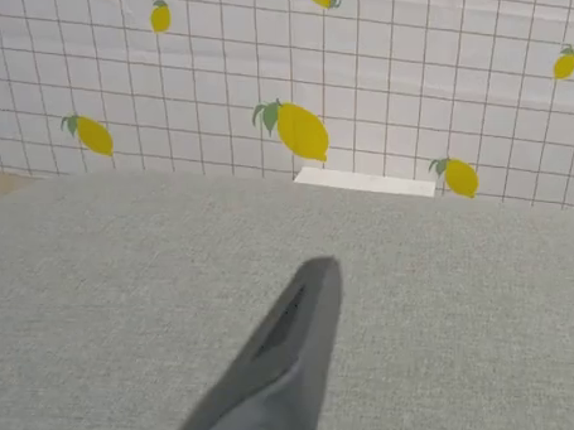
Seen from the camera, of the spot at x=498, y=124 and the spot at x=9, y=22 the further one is the spot at x=9, y=22.
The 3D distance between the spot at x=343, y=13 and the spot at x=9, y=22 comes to 512 mm.
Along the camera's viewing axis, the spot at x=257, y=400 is 80 mm out.
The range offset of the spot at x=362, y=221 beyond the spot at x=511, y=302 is 97 mm.
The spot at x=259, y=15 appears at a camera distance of 932 mm.
